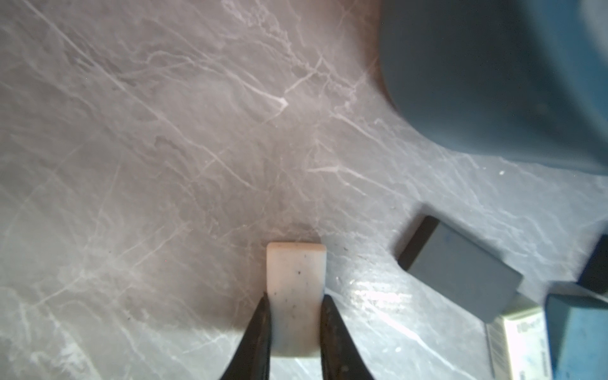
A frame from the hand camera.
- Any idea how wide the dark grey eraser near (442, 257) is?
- 2.4cm
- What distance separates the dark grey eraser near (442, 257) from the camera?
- 8.8cm
